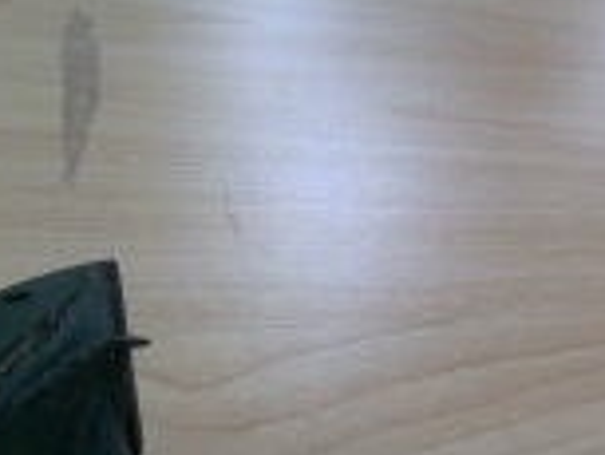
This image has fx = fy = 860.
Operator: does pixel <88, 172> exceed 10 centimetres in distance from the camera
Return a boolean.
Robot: True
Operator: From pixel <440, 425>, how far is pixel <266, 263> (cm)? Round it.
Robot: 6 centimetres.
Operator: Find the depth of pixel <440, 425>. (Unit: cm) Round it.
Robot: 16 centimetres.
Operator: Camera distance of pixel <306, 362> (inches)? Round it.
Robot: 7 inches.
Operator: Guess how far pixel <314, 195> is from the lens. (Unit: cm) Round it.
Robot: 22 centimetres.
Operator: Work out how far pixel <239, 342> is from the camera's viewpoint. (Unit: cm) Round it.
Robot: 18 centimetres.
